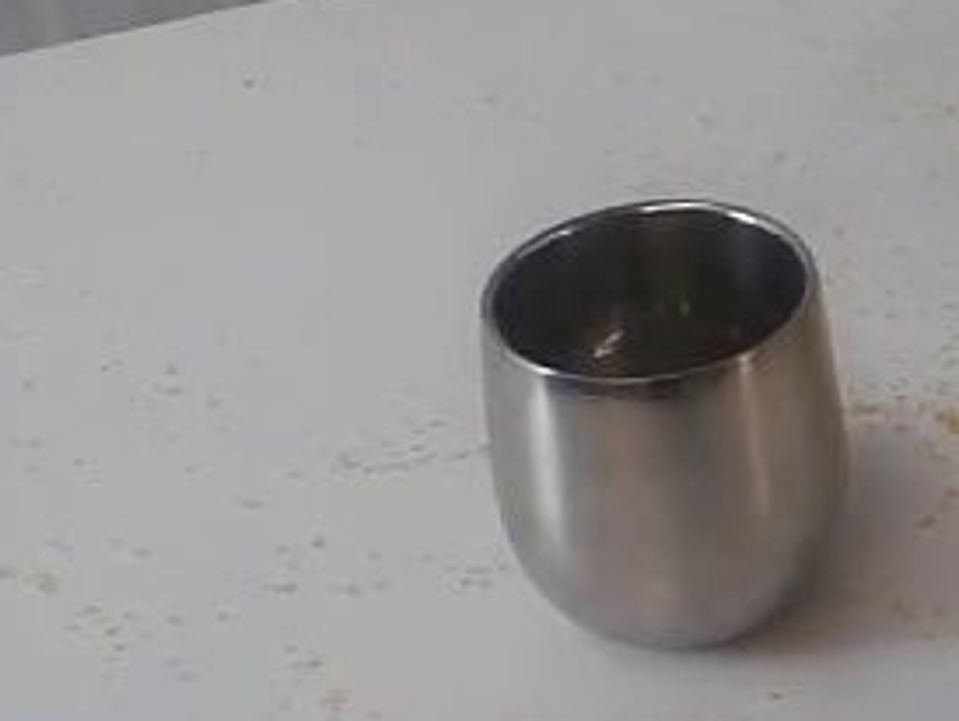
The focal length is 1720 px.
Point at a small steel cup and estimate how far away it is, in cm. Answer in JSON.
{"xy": [666, 435], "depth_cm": 31.0}
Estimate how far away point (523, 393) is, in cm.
31.7
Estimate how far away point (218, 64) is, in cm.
63.1
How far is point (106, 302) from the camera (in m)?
0.503
